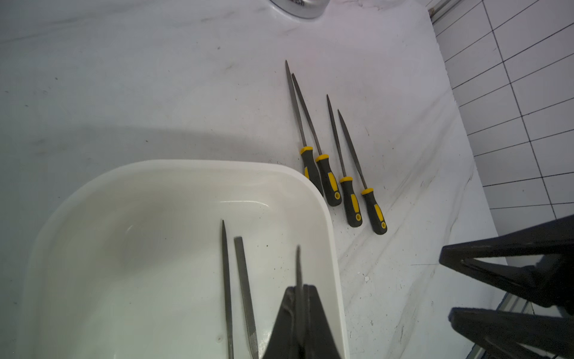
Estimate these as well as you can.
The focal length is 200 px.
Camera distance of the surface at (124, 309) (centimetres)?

about 14.4 centimeters

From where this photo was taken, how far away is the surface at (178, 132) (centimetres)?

about 18.6 centimeters

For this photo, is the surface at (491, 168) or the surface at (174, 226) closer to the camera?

the surface at (174, 226)

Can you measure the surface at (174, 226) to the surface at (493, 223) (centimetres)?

about 72.8 centimeters

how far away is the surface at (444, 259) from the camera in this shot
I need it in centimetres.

about 16.1 centimeters

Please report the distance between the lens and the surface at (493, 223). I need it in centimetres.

about 53.2 centimeters

